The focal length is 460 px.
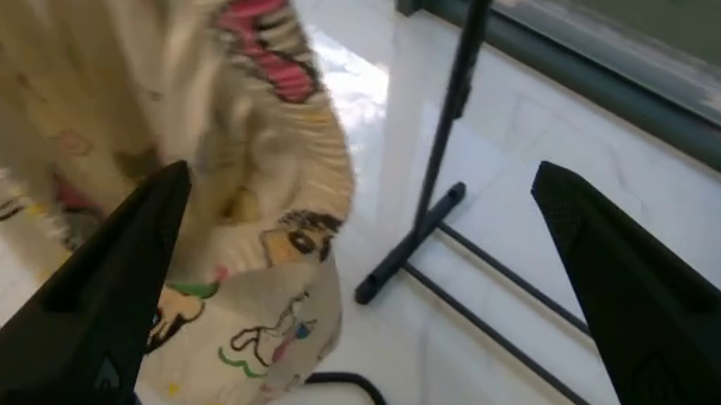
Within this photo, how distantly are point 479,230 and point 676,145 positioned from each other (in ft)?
1.94

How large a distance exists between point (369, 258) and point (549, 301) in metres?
0.41

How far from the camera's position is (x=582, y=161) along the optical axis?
1259mm

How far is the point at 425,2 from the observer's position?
154.3cm

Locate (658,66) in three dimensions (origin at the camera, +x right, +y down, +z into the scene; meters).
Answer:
(0.773, -0.355, 1.220)

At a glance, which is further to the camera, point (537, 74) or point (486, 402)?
point (537, 74)

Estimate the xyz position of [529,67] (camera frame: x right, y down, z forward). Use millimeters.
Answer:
(516, -415, 1418)

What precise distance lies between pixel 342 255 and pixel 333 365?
25.2 centimetres

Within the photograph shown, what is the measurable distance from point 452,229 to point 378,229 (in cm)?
18.6

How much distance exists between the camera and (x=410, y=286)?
1.09m

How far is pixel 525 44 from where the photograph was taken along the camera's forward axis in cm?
139.8

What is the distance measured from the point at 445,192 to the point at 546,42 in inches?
23.13

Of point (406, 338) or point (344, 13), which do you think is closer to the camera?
point (406, 338)

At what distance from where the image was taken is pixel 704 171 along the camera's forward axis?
4.056 feet

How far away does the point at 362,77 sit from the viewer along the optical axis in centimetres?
142.1

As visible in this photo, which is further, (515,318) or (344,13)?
(344,13)

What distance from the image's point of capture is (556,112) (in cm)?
134.5

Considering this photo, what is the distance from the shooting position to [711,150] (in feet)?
3.98

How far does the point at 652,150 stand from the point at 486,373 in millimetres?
775

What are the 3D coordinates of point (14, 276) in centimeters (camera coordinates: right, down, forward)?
(-84.5, 18.3, 104.4)

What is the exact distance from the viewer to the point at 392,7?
1585 millimetres
